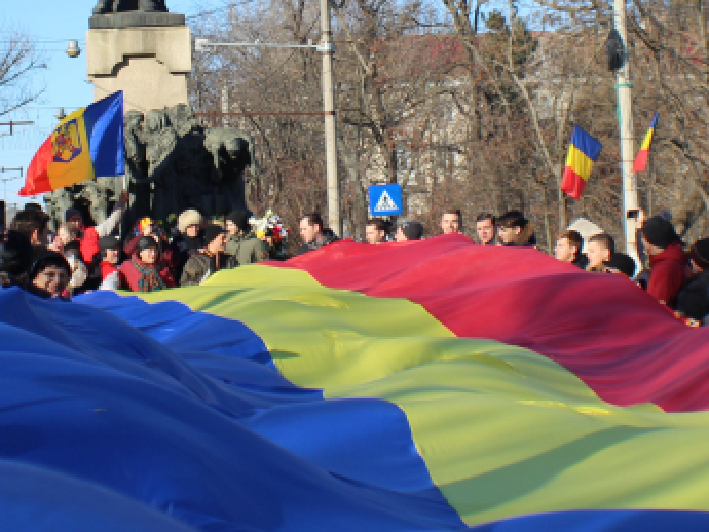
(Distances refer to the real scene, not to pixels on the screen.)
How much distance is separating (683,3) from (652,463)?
25.4 m

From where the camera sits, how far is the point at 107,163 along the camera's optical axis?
45.7ft

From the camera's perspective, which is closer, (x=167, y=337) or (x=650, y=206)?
(x=167, y=337)

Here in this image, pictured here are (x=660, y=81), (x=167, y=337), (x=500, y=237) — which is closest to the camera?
(x=167, y=337)

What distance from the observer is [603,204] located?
41051mm

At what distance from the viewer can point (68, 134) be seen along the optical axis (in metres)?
13.9

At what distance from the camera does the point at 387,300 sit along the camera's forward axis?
32.5 feet

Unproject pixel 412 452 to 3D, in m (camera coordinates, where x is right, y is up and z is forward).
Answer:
(0.20, -0.63, 5.25)

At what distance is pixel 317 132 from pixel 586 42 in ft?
55.2

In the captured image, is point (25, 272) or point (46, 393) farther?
point (25, 272)

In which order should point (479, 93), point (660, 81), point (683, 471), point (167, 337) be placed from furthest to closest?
point (479, 93) > point (660, 81) > point (167, 337) > point (683, 471)

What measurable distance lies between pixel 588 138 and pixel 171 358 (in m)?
13.9

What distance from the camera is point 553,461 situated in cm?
473

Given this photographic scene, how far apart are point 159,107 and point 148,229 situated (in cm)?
145

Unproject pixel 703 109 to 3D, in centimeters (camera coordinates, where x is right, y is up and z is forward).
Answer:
(721, 321, 3122)

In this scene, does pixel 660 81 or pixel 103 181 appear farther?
pixel 660 81

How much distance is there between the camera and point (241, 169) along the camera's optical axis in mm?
16094

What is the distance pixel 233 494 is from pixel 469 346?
422cm

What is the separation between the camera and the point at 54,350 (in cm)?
517

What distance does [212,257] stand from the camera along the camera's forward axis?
46.0 ft

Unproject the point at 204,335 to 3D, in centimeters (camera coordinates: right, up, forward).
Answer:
(-84, -39, 878)

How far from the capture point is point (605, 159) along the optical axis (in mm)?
40758

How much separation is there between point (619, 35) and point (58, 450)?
1652 cm
